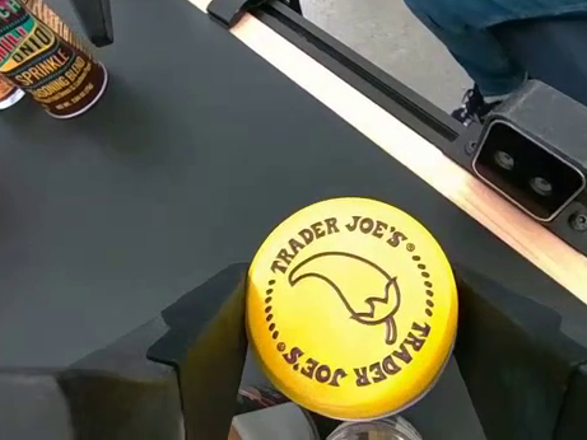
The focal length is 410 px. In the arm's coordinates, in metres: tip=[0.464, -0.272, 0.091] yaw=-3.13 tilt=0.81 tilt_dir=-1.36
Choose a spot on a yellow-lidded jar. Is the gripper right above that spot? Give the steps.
Yellow-lidded jar: at (353, 304)
Spot straight below the gripper: (350, 287)
Offset right in the picture ~ 0.002 m
Offset up in the picture ~ -0.009 m
Picture right, in the arm's axes = (cos(yaw), sin(yaw)) = (cos(-3.13), sin(-3.13)) = (-1.000, -0.012)
Picture up, in the arm's axes = (-sin(yaw), cos(yaw)) = (0.012, -1.000)
Move = offset right * picture right + offset up * picture up = 0.002 * (-1.000, -0.012) + (-0.009) * (0.012, -1.000) = (-0.002, 0.009) m
Goal = tip + move = (0.464, -0.272) + (-0.002, 0.009) = (0.462, -0.263) m
Length of the move = sqrt((-0.002)**2 + 0.009**2) = 0.009 m
Lined up (within 0.02 m)? 0.009 < 0.02, so yes
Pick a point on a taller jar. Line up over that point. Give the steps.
Taller jar: at (47, 46)
Spot straight below the gripper: (350, 287)
Offset right in the picture ~ -0.173 m
Offset up in the picture ~ 0.159 m
Picture right, in the arm's axes = (cos(yaw), sin(yaw)) = (cos(-3.13), sin(-3.13)) = (-1.000, -0.012)
Picture up, in the arm's axes = (-sin(yaw), cos(yaw)) = (0.012, -1.000)
Move = offset right * picture right + offset up * picture up = -0.173 * (-1.000, -0.012) + 0.159 * (0.012, -1.000) = (0.175, -0.157) m
Goal = tip + move = (0.464, -0.272) + (0.175, -0.157) = (0.639, -0.429) m
Length of the move = sqrt(0.175**2 + (-0.157)**2) = 0.235 m
Lined up already (within 0.02 m)? 0.235 >= 0.02, so no
